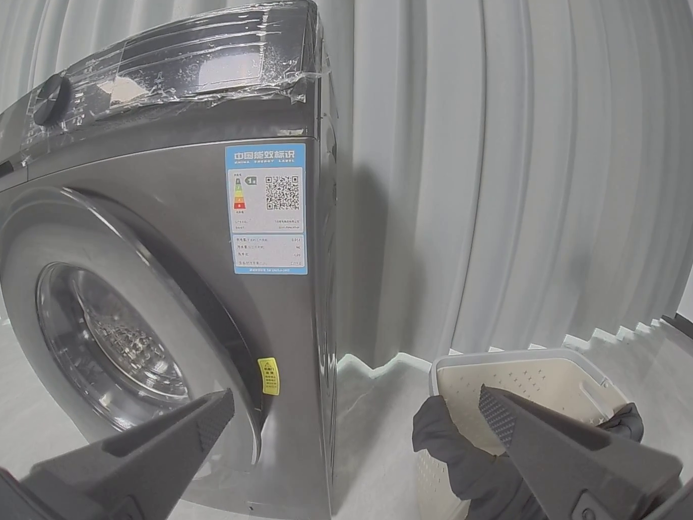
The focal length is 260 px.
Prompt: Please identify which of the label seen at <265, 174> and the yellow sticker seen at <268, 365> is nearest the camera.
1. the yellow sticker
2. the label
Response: 2.

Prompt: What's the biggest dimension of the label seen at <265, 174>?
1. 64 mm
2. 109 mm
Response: 2.

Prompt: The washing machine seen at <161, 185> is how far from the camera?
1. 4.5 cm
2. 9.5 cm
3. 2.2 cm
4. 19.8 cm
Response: 4.

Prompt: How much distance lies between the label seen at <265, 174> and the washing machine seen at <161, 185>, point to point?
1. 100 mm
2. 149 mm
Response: 1.

